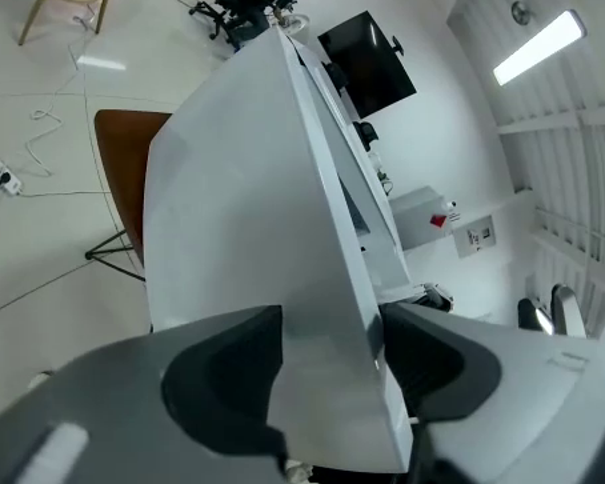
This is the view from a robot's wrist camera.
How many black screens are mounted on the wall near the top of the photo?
There is one black screen on the wall.
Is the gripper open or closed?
It's open.
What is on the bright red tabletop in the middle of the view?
The tabletop is white, not red, and its surface looks bare.
Give an estimate of the distance between the spot at pixel (263,222) and the point at (413,340). A rough figure will do. Say it as you would aloud.
nine centimetres
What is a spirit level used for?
Checking whether a surface is level or upright.
